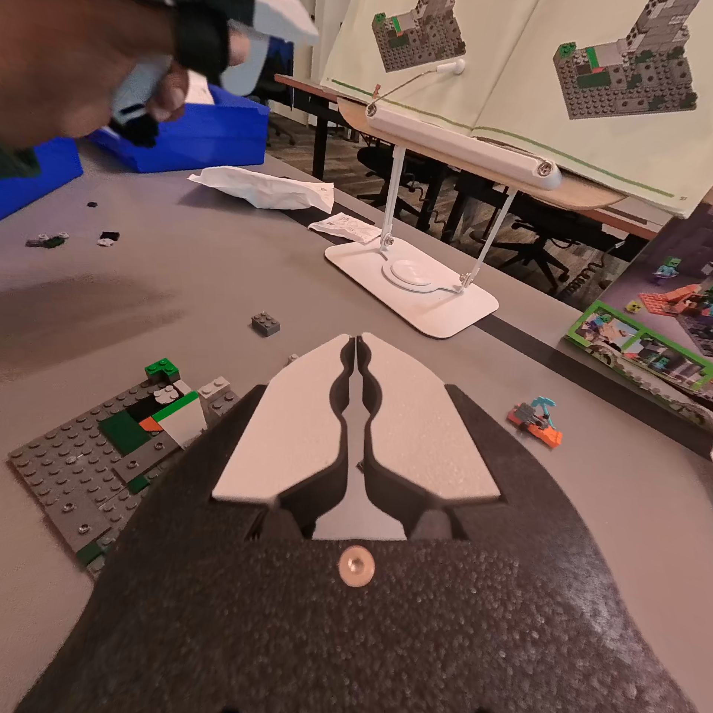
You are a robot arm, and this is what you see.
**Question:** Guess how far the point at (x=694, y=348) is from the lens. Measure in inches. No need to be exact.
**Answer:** roughly 12 inches

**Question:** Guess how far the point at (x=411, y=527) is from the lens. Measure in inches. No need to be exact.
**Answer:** roughly 3 inches

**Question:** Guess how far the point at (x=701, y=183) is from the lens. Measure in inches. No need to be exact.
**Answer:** roughly 9 inches

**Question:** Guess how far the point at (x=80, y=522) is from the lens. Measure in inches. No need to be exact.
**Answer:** roughly 6 inches

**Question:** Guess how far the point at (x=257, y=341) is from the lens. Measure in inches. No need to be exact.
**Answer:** roughly 11 inches

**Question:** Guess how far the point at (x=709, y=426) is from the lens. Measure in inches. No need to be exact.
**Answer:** roughly 12 inches

